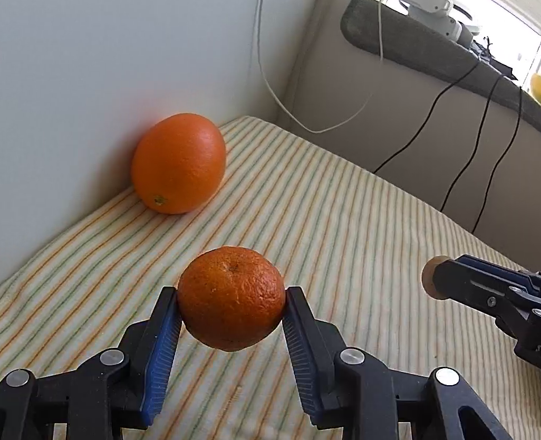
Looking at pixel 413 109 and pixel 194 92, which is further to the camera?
pixel 413 109

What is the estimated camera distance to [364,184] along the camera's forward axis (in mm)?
331

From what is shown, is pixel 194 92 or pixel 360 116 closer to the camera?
pixel 194 92

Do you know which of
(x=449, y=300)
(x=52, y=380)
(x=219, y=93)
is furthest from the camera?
(x=219, y=93)

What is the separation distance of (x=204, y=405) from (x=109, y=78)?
176 mm

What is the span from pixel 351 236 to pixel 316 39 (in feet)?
1.138

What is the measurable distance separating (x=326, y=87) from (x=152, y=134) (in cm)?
36.3

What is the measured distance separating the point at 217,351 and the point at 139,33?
7.05 inches

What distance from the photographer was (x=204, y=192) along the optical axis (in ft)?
0.682

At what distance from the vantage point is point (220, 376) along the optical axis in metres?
0.142

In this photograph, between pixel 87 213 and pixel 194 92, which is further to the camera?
pixel 194 92

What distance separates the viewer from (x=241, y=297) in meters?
0.099

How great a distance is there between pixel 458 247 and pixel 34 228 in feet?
1.207

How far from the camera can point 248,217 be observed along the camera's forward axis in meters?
0.236

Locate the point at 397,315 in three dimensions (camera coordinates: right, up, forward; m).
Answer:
(0.091, -0.067, 0.212)

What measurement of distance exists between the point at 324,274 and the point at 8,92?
21.2 cm

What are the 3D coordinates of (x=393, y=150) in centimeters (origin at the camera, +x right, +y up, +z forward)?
(19.3, 10.6, 47.4)

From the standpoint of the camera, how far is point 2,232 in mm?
125

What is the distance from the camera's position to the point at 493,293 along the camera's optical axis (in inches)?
4.68

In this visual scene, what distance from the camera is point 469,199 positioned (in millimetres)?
473

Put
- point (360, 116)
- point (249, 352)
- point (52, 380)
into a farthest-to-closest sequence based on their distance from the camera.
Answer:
point (360, 116) → point (249, 352) → point (52, 380)

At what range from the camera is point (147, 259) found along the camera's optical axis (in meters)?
0.178

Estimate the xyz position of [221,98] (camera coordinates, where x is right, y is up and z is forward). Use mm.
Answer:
(-46, 119, 300)
